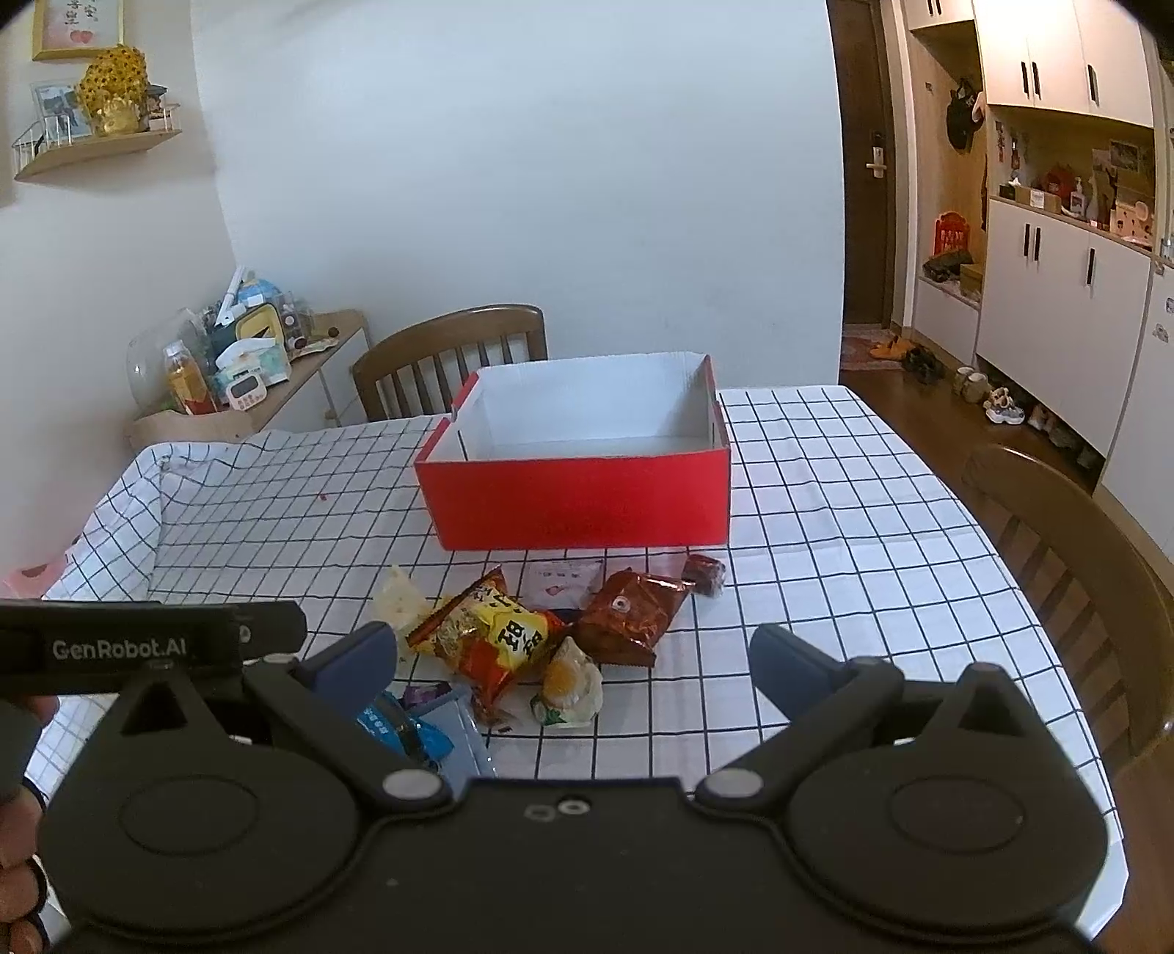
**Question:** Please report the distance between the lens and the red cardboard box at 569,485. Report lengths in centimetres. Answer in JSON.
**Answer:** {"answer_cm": 46.9}

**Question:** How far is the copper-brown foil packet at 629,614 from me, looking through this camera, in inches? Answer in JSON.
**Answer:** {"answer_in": 15.3}

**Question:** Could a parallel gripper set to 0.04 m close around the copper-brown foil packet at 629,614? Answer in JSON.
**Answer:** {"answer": false}

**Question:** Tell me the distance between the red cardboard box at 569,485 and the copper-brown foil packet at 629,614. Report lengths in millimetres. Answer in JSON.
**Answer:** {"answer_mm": 133}

